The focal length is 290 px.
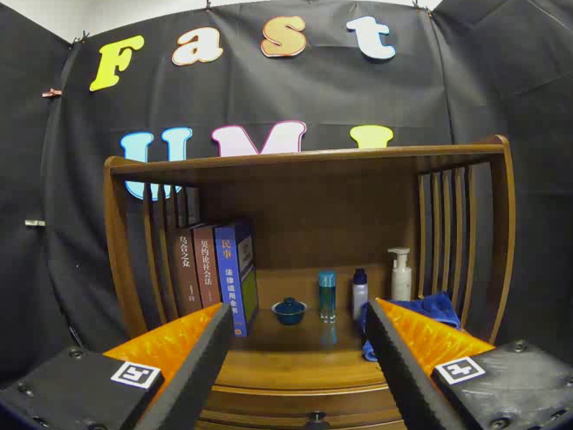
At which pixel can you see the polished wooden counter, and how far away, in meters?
(291, 364), 0.421 meters

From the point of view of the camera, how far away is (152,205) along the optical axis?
440 millimetres

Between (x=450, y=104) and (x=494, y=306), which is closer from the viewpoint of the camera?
(x=494, y=306)

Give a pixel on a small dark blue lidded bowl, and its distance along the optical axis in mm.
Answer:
[289, 310], 569 mm

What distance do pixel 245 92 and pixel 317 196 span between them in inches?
24.25

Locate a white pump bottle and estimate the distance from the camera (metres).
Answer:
(401, 274), 0.546 metres

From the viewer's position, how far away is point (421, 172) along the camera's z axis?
1.780 ft

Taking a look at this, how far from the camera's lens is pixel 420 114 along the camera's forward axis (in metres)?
0.95

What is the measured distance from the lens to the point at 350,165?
0.37 m

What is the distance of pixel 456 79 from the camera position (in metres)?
0.92

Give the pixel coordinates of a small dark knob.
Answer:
(316,415)

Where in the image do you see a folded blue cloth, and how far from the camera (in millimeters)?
(439, 307), 434 millimeters

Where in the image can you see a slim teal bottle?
[327, 296]

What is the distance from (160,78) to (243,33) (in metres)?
0.42

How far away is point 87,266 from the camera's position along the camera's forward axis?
1.00m

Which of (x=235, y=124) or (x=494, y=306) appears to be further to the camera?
(x=235, y=124)

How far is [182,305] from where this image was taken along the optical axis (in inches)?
20.59

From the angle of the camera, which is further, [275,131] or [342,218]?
[275,131]

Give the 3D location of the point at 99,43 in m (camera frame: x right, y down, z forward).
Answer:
(-0.993, -0.975, 0.967)

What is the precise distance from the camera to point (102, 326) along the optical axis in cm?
103.9

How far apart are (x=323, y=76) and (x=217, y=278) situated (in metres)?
0.90

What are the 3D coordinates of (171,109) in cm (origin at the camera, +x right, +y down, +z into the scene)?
(-45.5, -45.9, 97.7)

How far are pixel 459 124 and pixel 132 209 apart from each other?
1328 millimetres
